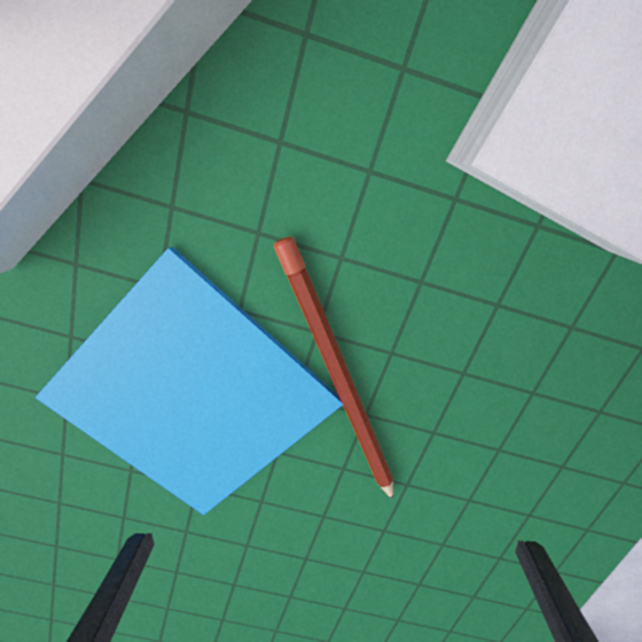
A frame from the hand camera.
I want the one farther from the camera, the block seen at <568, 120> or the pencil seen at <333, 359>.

pencil

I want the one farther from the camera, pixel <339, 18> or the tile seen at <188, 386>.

tile seen at <188, 386>

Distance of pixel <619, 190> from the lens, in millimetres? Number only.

114

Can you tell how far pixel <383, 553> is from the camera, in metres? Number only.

0.212

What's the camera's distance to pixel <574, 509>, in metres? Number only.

0.198

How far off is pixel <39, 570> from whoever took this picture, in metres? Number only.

0.223

